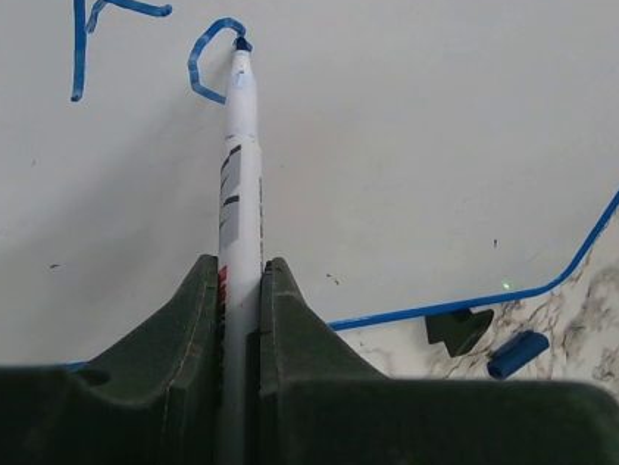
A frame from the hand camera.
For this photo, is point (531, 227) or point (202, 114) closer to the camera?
point (202, 114)
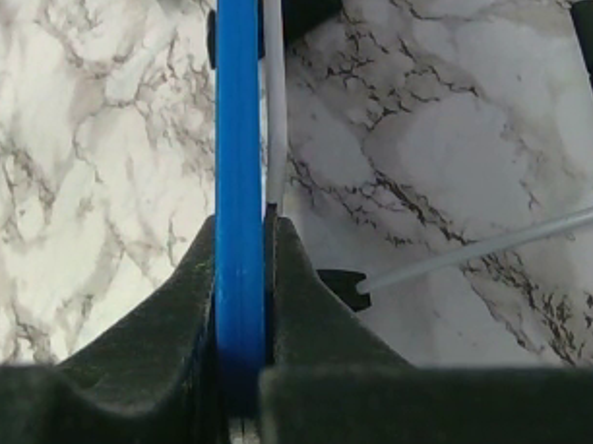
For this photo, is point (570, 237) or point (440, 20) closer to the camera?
point (570, 237)
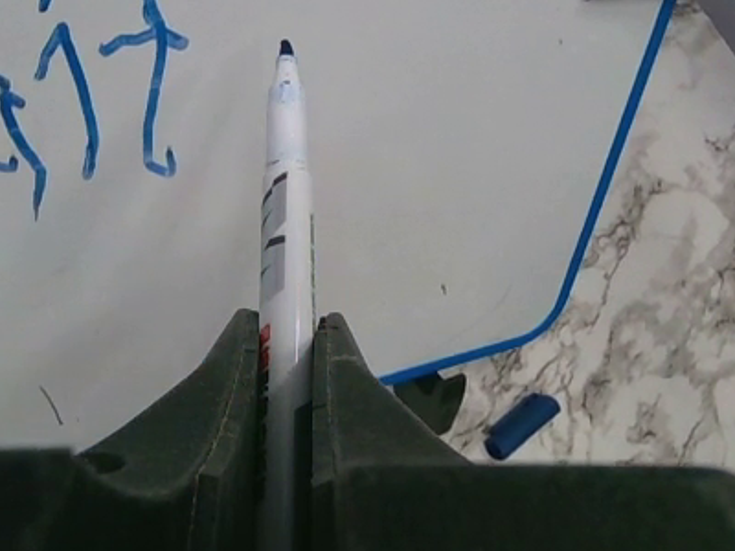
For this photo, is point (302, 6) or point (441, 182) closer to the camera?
point (302, 6)
